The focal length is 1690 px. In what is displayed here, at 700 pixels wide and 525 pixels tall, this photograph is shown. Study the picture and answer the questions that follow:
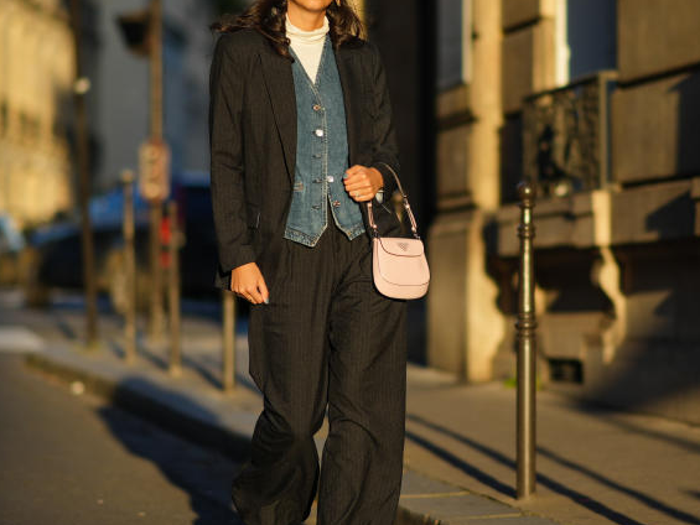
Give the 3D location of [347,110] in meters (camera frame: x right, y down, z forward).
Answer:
(-0.01, -0.46, 5.12)

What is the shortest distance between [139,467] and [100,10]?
57450 mm

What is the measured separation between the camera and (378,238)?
5003mm

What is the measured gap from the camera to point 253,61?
5082mm

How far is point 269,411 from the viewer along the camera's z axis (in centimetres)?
510

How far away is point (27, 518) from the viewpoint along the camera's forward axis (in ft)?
21.9

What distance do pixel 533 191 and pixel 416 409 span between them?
12.5ft

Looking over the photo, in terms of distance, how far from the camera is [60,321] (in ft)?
65.9

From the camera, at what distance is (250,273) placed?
4965mm

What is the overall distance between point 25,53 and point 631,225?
4900 centimetres

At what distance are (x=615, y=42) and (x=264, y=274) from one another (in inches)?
240

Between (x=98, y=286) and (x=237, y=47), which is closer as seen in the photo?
(x=237, y=47)

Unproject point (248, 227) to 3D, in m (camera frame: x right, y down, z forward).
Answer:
(-0.30, -0.11, 5.08)

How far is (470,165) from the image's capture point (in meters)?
11.8

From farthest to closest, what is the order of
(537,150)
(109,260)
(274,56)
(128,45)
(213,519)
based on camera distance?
(109,260), (128,45), (537,150), (213,519), (274,56)

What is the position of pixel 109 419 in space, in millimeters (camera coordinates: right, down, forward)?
(-1513, 987, 10691)

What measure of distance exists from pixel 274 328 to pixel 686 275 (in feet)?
14.9

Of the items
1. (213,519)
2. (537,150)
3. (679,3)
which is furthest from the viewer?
(537,150)

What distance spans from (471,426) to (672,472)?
193 centimetres

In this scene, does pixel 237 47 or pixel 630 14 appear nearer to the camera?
pixel 237 47

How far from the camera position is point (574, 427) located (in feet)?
28.7

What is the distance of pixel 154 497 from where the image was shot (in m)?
7.40

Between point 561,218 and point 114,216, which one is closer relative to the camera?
point 561,218
